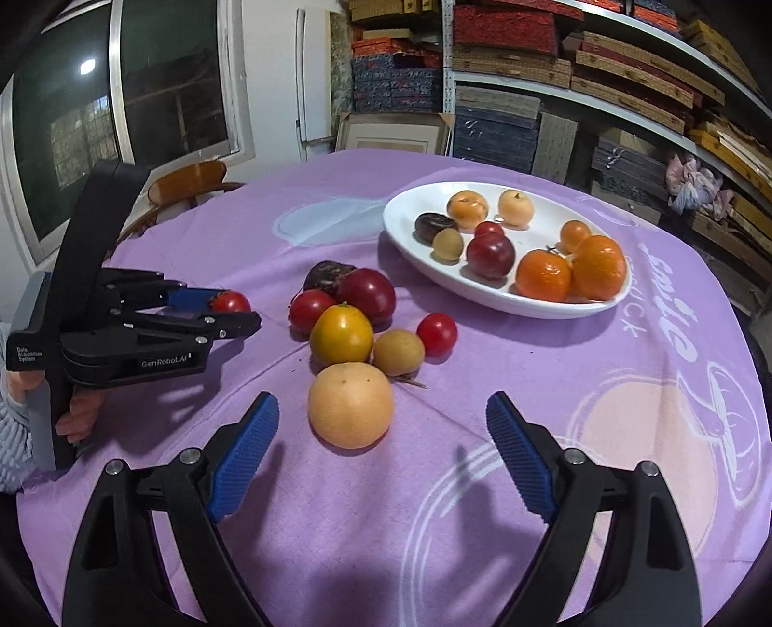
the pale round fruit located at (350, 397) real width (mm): 42
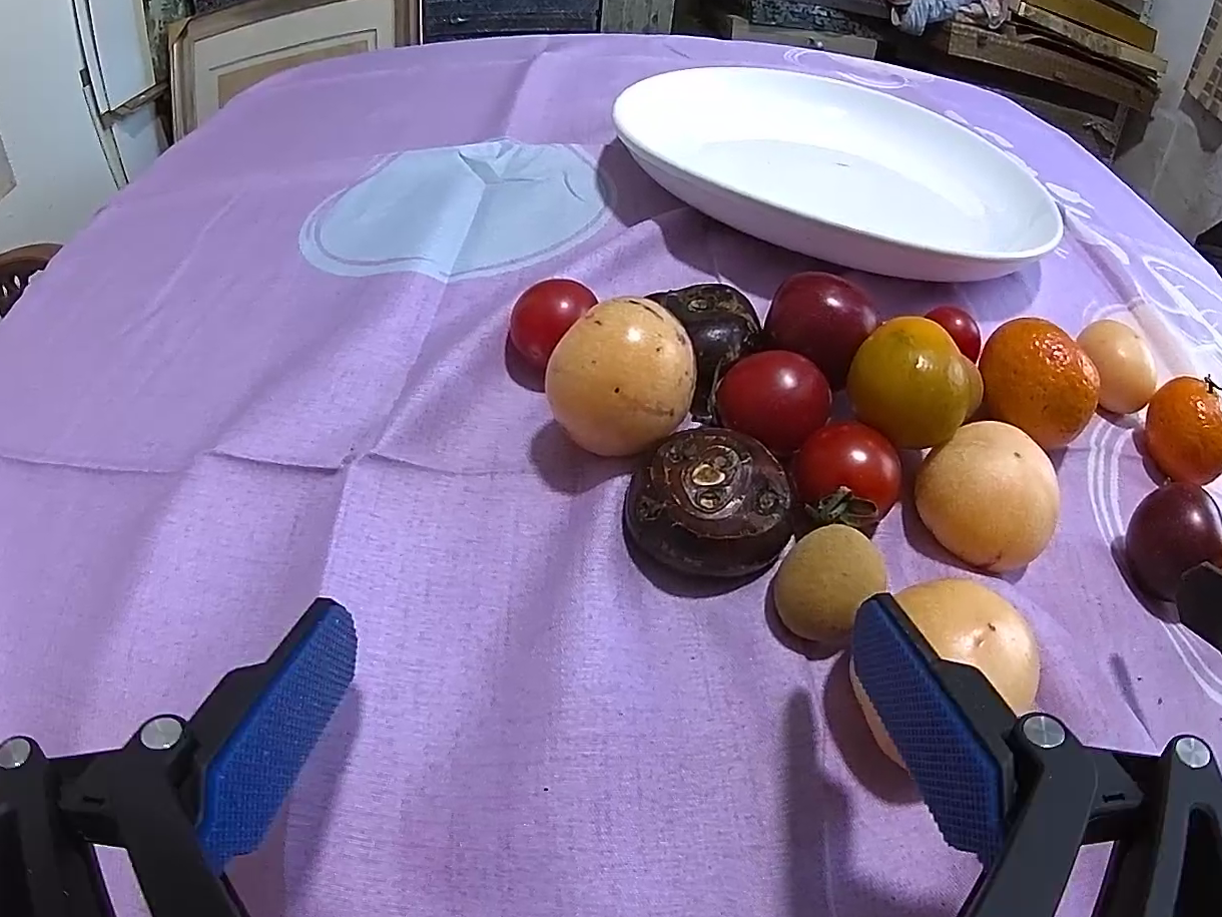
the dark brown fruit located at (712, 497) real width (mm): 42
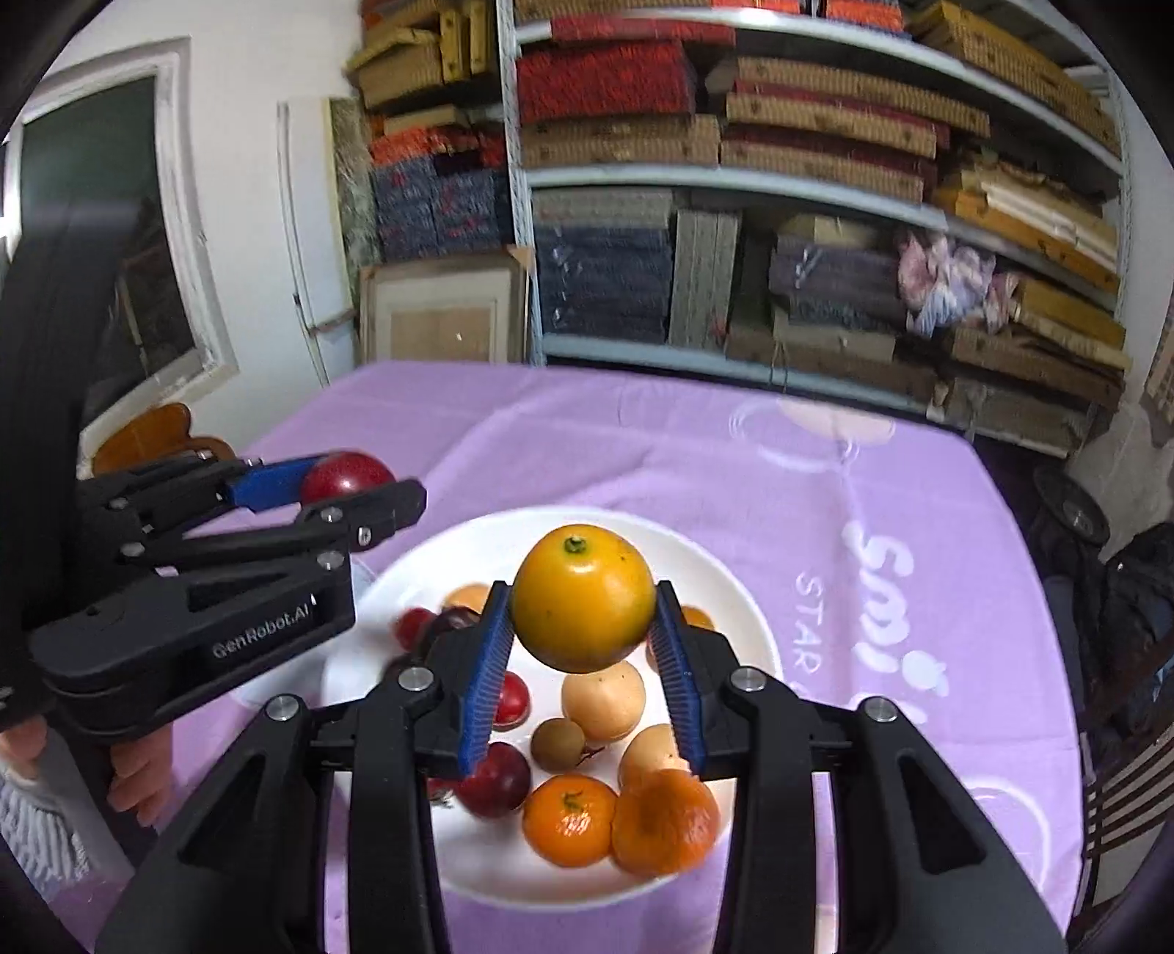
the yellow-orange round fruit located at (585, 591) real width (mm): 34
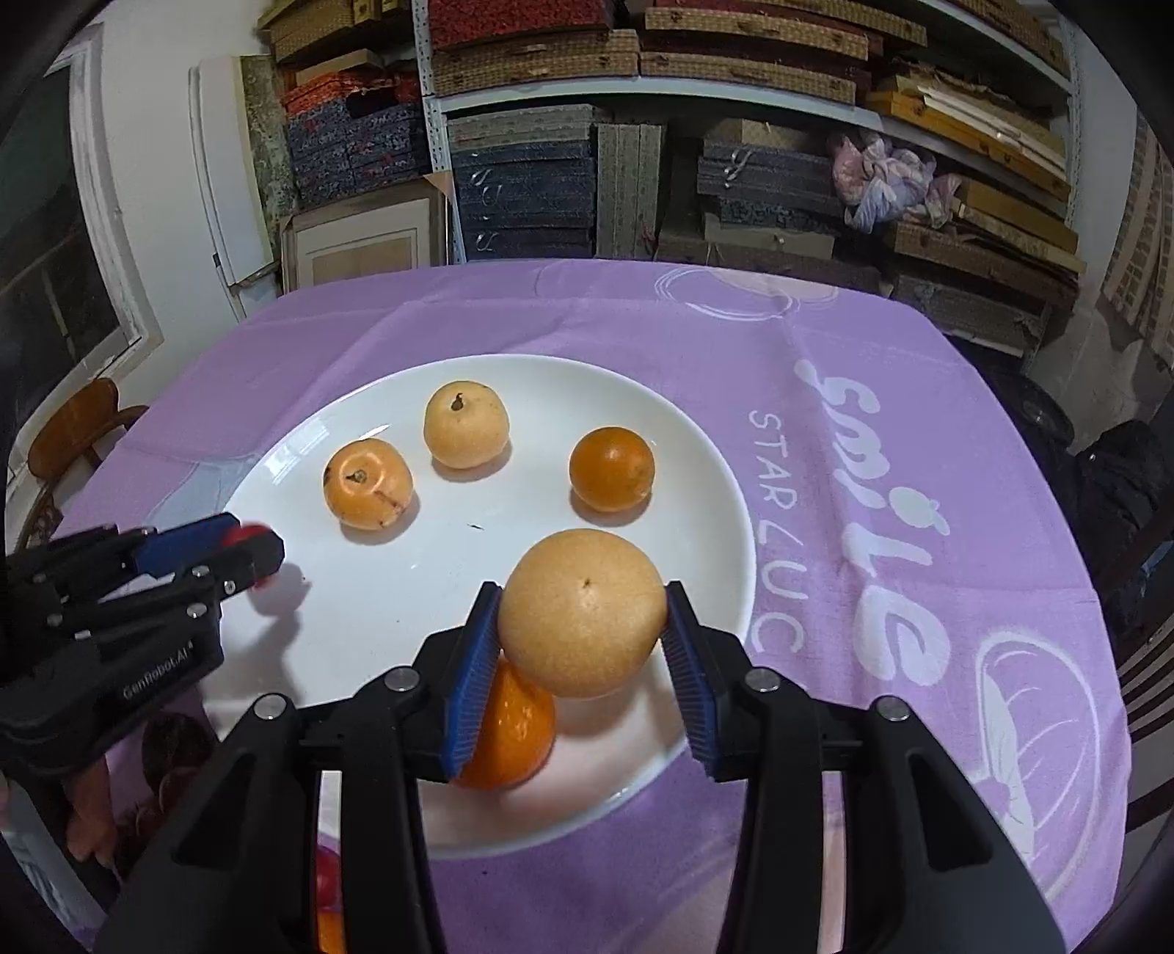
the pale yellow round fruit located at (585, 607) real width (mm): 41
